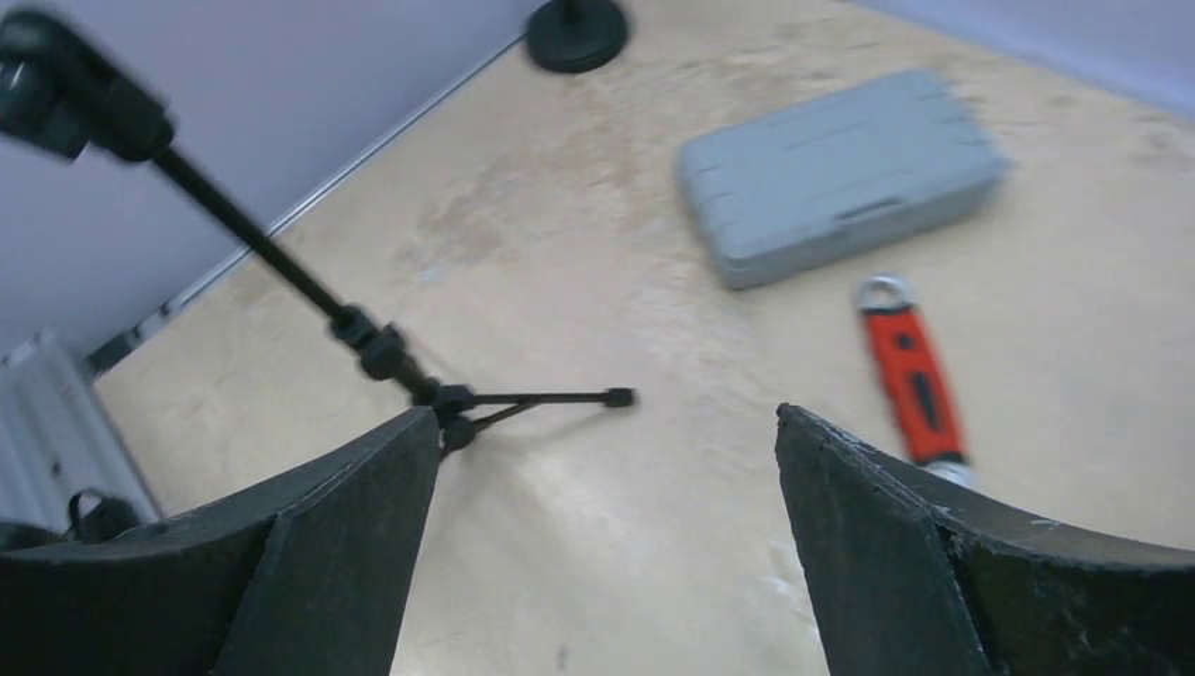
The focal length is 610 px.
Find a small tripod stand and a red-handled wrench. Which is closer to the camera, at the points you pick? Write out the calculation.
Small tripod stand: at (76, 104), depth ≈ 15.7 cm
Red-handled wrench: at (902, 351), depth ≈ 37.5 cm
Depths: 15.7 < 37.5
Answer: small tripod stand
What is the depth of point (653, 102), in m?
0.542
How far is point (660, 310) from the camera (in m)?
0.438
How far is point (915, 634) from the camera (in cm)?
8.3
